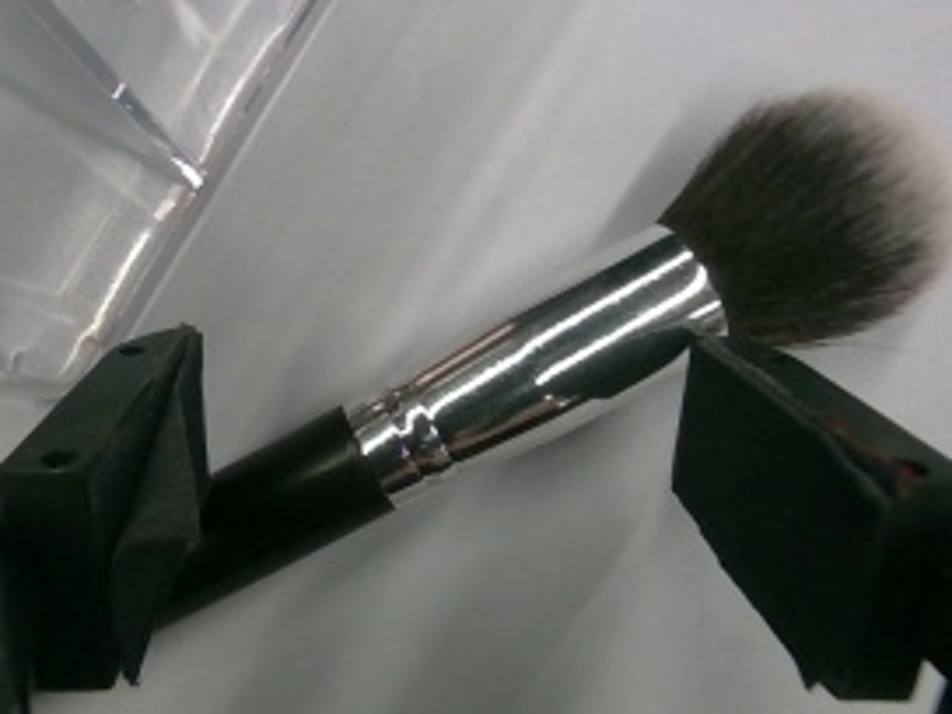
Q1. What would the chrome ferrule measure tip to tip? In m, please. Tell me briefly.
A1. In the real world, the longest dimension of the chrome ferrule is about 0.05 m.

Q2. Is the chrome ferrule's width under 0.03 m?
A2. yes

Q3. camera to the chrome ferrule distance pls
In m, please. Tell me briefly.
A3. The distance from the camera to the chrome ferrule is 0.10 m.

